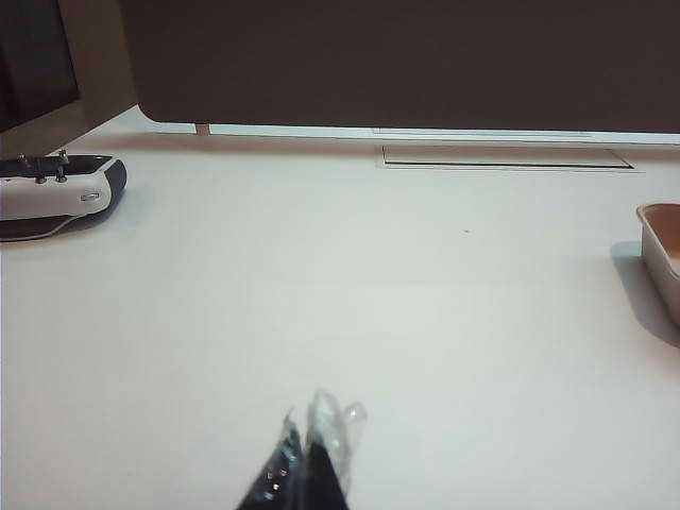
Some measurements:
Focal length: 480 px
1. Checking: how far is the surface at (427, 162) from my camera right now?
~742 millimetres
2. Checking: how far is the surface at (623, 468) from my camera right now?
~272 millimetres
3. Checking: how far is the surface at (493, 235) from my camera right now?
~525 millimetres
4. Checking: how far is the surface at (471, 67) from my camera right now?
~766 millimetres
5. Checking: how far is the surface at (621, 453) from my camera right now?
~281 millimetres
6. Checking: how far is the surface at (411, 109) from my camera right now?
~807 millimetres
